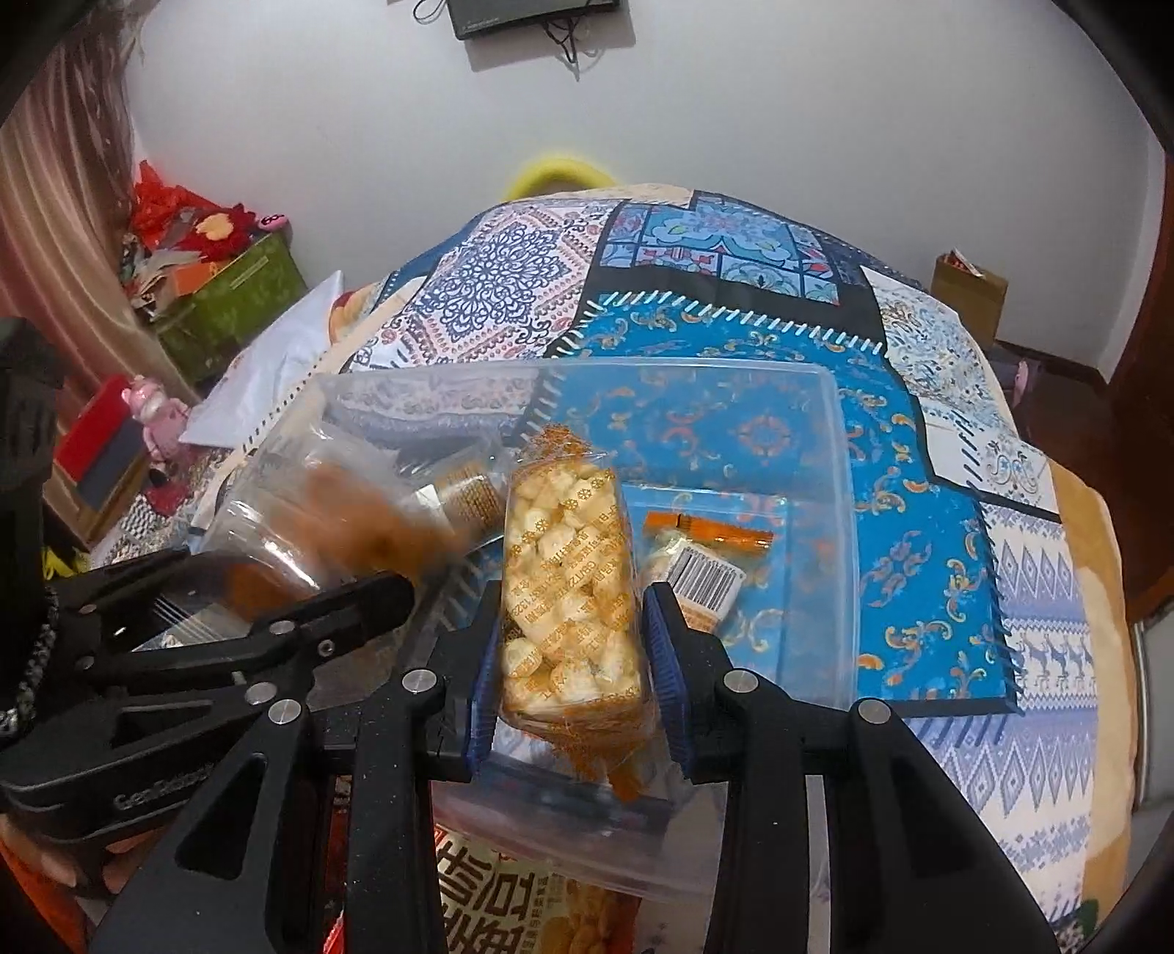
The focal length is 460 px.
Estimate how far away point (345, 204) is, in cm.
110.4
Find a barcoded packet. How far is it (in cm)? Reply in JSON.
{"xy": [701, 573], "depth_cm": 15.4}
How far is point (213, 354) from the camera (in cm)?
107.7
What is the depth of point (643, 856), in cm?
11.6
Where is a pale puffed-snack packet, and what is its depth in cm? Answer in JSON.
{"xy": [569, 580], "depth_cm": 10.7}
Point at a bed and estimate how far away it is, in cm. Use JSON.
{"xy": [954, 588], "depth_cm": 14.3}
